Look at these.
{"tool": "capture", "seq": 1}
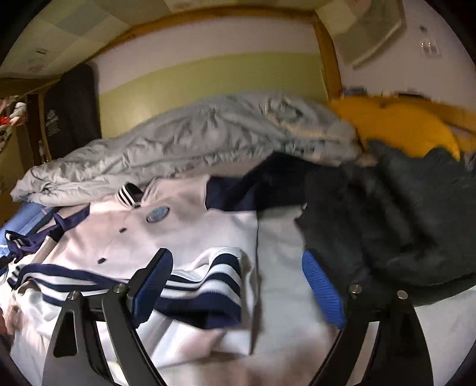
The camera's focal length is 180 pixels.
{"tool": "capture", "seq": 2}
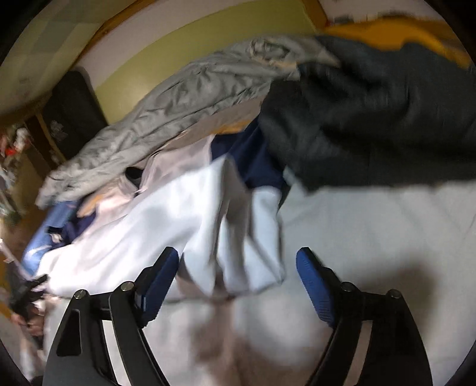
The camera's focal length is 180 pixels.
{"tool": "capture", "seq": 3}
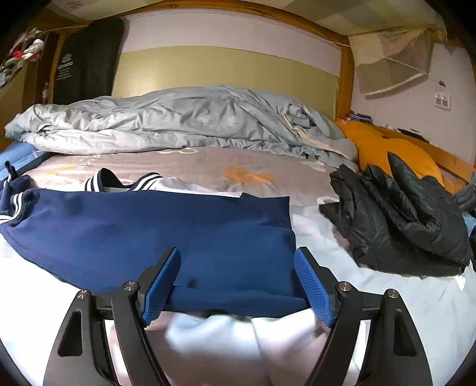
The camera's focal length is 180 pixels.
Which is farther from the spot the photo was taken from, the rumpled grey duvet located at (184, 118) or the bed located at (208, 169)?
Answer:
the rumpled grey duvet
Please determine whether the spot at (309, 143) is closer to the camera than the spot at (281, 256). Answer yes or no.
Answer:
no
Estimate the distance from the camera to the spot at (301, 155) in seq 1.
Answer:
roughly 0.625 metres
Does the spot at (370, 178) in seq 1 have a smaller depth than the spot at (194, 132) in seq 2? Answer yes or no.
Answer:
yes
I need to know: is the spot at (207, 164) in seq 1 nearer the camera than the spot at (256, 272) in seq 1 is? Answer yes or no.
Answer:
no
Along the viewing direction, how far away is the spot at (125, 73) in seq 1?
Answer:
roughly 0.725 metres
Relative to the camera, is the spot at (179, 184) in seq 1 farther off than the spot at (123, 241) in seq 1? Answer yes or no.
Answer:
yes
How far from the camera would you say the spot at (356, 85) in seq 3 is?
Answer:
roughly 0.886 metres
